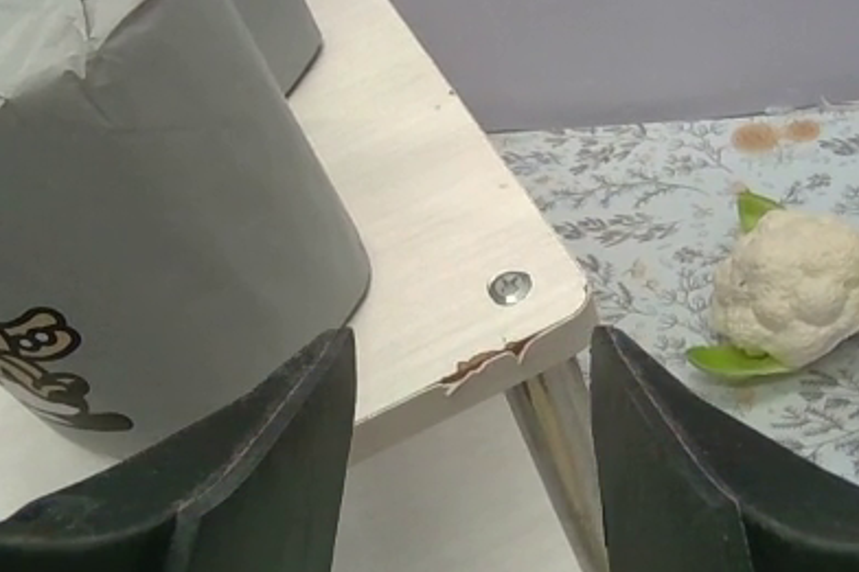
<question>Which side should I shove the cauliflower located at (796, 288) from, right or left, so it slides out of the frame across the more distant side edge?</question>
<answer>Right.</answer>
<question>To keep clear of the cauliflower located at (796, 288), which way should the gripper head, left or right, from the camera's view?</question>
<answer>Left.</answer>
<question>Assuming the metal leg located at (553, 402) and the cauliflower located at (796, 288) were identical in real size, which would cover more pixels, the metal leg located at (553, 402) or the cauliflower located at (796, 288)?</question>
<answer>The metal leg.</answer>
